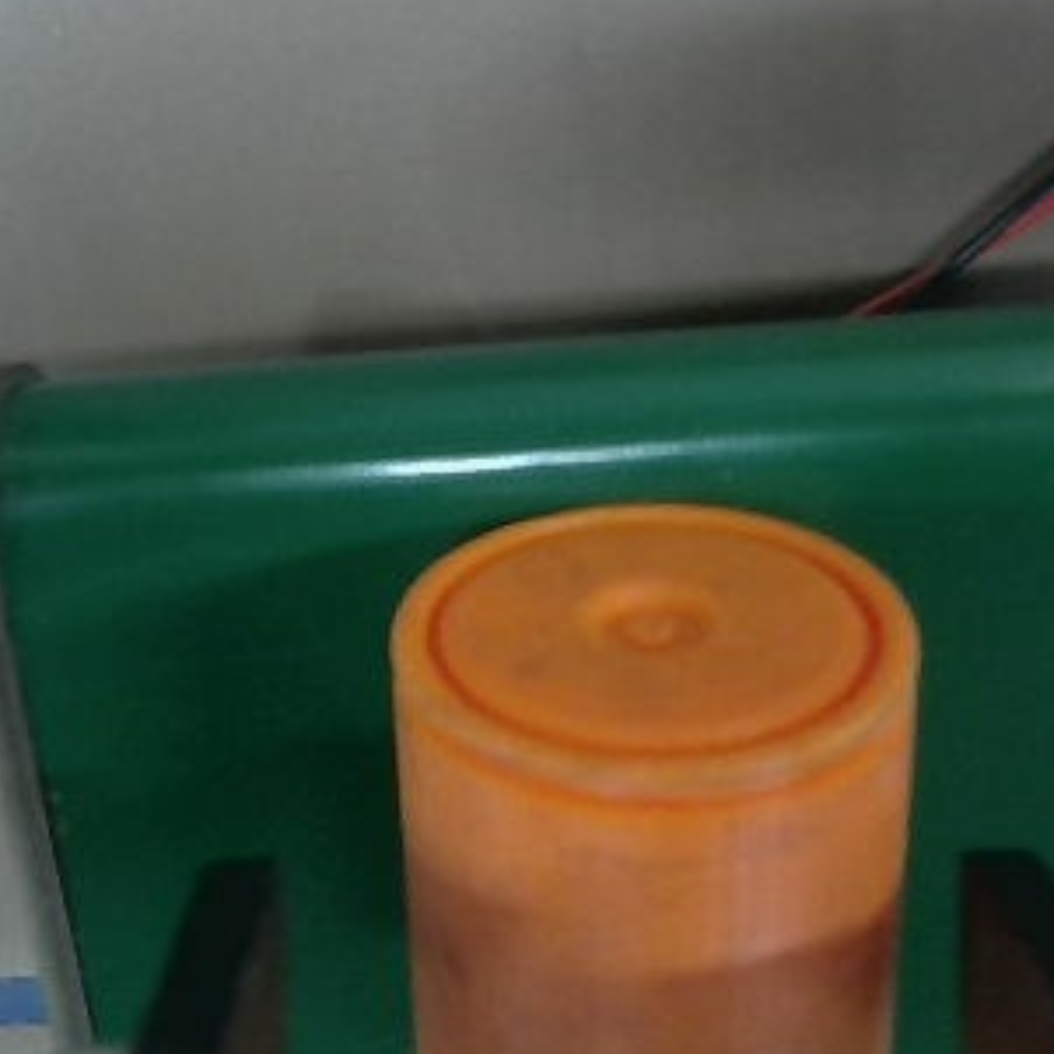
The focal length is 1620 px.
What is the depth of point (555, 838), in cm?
12.9
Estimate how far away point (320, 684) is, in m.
0.17
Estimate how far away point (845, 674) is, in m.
0.14
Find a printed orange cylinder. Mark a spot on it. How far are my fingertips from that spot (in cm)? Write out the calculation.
Where the fingertips would meet: at (612, 931), depth ≈ 16.0 cm
Printed orange cylinder: at (653, 695), depth ≈ 13.5 cm
Forward = object depth − fingertip depth = 13.5 − 16.0 = -2.5 cm
Right of the fingertips ≈ 0.1 cm
Down from the fingertips ≈ -2.9 cm
Total distance = √(forward² + right² + down²) = √((-2.5)² + 0.1² + (-2.9)²) = 3.8 cm
